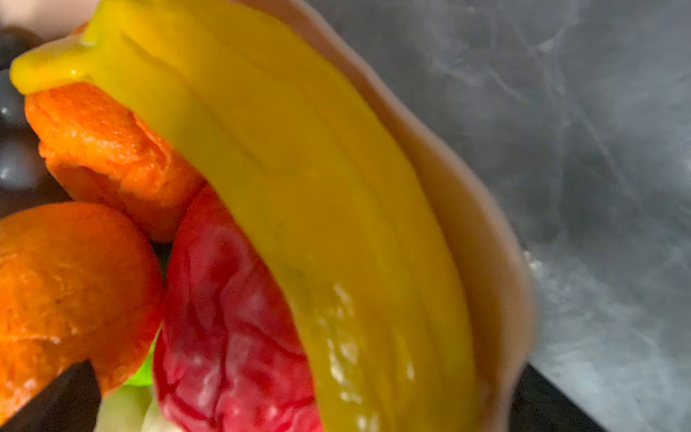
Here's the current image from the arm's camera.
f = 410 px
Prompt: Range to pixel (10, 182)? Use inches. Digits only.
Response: 4.5

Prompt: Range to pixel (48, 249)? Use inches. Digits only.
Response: 3.5

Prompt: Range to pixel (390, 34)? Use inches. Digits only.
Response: 5.1

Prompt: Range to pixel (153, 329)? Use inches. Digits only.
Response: 4.1

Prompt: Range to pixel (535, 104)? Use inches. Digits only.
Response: 4.8

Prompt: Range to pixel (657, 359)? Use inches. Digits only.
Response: 5.4

